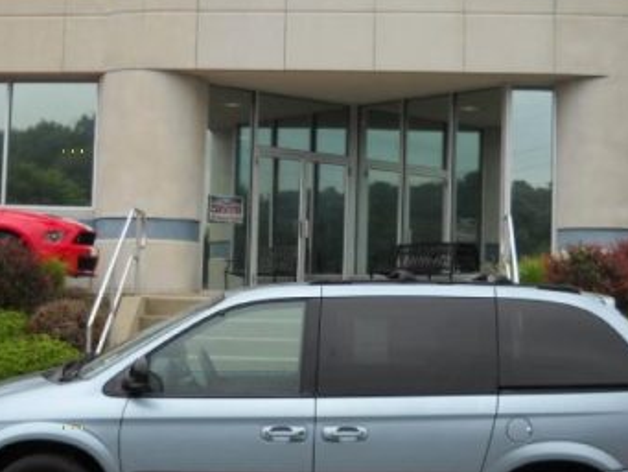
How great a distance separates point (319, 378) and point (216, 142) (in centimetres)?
1175

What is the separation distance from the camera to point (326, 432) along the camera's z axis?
617 centimetres

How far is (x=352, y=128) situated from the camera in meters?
18.7

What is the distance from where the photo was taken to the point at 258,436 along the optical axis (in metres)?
6.18

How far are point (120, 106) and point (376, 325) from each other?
1023 centimetres

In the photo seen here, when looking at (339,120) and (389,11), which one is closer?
(389,11)

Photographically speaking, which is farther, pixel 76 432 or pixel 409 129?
pixel 409 129

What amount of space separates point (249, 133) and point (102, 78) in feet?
8.59

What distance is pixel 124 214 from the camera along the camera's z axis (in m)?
15.7

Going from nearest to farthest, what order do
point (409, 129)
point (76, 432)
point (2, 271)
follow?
point (76, 432) → point (2, 271) → point (409, 129)

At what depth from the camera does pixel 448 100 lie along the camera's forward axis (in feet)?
57.7

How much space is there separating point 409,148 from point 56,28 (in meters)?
6.08

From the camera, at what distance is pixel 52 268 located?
41.2ft

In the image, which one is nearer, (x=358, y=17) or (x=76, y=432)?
(x=76, y=432)

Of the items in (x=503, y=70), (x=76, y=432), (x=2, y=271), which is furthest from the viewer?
(x=503, y=70)

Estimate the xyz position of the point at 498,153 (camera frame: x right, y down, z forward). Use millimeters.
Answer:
(2917, -1301, 17480)

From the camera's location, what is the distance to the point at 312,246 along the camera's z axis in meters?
18.4

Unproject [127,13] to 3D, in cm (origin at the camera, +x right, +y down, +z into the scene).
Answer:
(-271, -324, 1591)

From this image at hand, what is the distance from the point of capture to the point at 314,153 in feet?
60.5

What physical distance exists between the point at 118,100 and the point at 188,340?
10.0 metres

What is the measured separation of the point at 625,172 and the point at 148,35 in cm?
708

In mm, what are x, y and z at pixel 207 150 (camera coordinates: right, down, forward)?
(-1707, -1368, 17476)

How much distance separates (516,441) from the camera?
6204 millimetres
